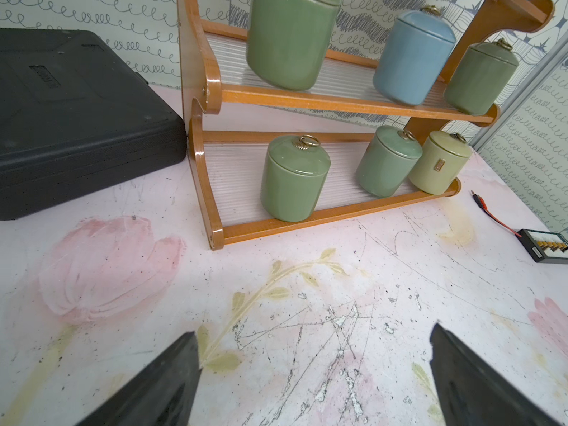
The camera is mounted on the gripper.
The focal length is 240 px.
Give the sideways, vertical and forward/back distances from the fingertips to the light blue tea canister located at (420, 43).
(A) right by 11.5 centimeters / up by 12.0 centimeters / forward by 25.2 centimeters
(B) left by 11.5 centimeters / down by 12.0 centimeters / forward by 25.2 centimeters
(C) right by 11.5 centimeters / down by 12.0 centimeters / forward by 25.2 centimeters
(D) left by 11.5 centimeters / up by 12.0 centimeters / forward by 25.2 centimeters
A
Estimate how much forward motion is left before the fingertips draw even with the bottom-tier sage green canister located at (446, 150).
(A) 12.3 centimeters
(B) 7.3 centimeters
(C) 20.6 centimeters
(D) 34.6 centimeters
D
Does the end effector have to travel left to line up with the bottom-tier sage green canister located at (446, 150)?
(A) No
(B) Yes
A
